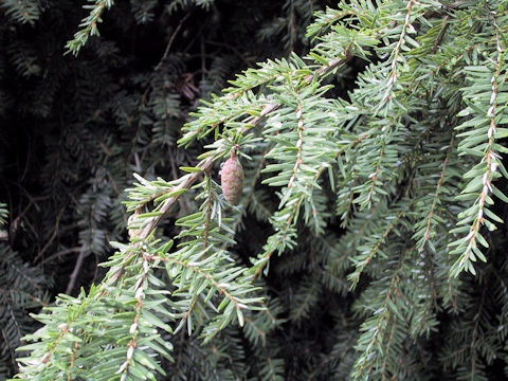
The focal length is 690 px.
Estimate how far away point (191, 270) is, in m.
0.28
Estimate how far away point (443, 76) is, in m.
0.32
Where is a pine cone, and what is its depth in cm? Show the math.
Pixel: (232, 179)
Opposite edges: (232, 151), (232, 204)
Size in pixels = 204 − 151 = 53 px
Real size ≈ 2.2 cm
Depth = focal length × real size ÷ size in pixels = 690 × 2.2 ÷ 53 = 28.6 cm
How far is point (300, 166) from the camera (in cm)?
27.0
